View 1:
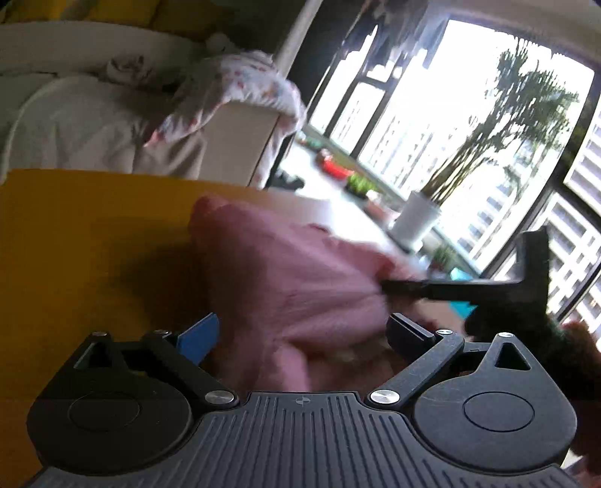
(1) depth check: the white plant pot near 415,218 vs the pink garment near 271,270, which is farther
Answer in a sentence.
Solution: It's the white plant pot.
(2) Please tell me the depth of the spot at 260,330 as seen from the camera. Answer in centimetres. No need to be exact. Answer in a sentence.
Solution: It's roughly 17 centimetres from the lens.
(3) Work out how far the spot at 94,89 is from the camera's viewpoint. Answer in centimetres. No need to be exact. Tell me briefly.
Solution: 67 centimetres or so.
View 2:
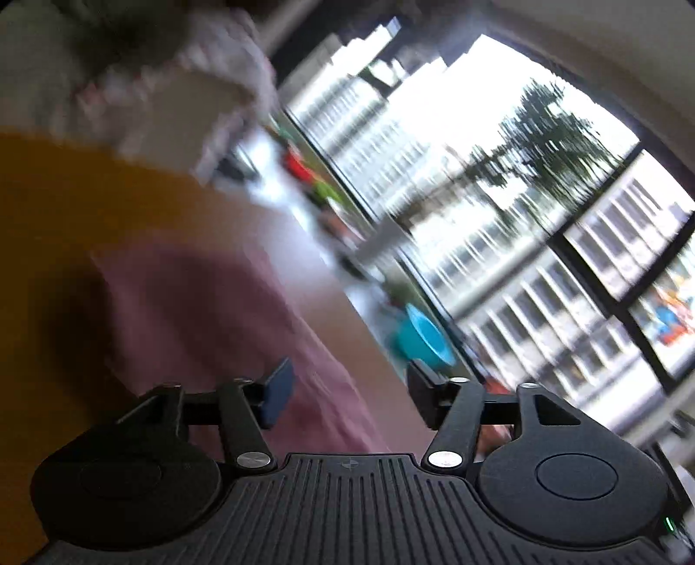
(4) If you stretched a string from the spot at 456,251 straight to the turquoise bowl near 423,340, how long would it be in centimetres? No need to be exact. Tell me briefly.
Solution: About 79 centimetres, straight-line.
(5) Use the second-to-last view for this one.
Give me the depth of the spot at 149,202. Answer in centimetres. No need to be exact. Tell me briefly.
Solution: 27 centimetres, roughly.
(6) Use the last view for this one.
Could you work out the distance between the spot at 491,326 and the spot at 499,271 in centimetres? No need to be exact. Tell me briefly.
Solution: Just about 39 centimetres.
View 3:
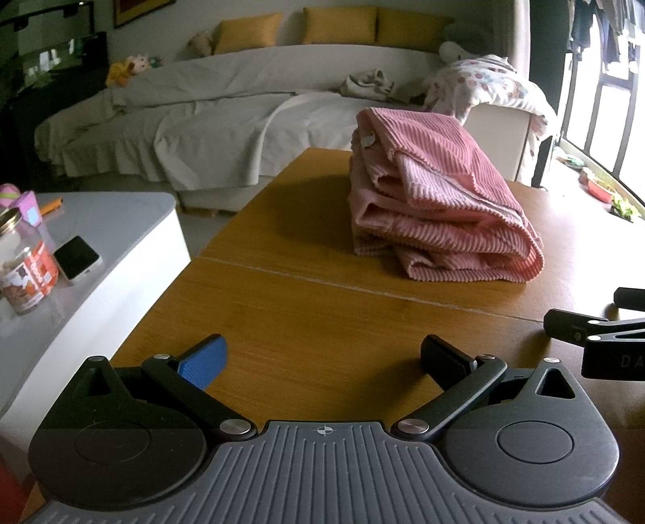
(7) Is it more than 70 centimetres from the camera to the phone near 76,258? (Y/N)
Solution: N
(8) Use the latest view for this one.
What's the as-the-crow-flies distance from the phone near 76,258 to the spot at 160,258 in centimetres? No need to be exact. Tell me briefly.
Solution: Around 17 centimetres, point to point.
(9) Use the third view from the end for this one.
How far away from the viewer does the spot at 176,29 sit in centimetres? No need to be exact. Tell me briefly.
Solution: 97 centimetres or so.
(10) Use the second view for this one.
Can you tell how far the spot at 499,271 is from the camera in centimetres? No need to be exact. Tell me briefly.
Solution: 205 centimetres or so.
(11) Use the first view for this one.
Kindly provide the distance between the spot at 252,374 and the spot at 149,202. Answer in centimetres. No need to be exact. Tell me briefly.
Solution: Looks like 22 centimetres.
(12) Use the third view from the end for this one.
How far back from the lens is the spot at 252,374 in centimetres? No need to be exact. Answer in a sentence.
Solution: The depth is 14 centimetres.
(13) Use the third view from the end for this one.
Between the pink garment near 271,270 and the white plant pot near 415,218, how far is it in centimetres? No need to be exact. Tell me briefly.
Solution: Straight line: 194 centimetres.
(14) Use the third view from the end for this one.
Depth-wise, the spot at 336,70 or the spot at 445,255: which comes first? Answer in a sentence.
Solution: The spot at 445,255 sits closer.
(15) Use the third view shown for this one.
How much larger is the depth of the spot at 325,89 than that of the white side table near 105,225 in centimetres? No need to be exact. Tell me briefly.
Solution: Around 82 centimetres deeper.
